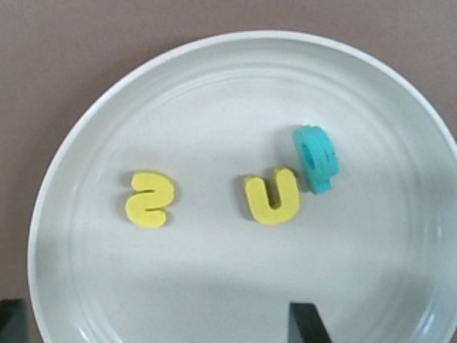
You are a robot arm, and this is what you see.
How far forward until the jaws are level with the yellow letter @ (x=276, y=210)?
Roughly 88 mm.
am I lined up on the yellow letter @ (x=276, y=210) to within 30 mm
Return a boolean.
False
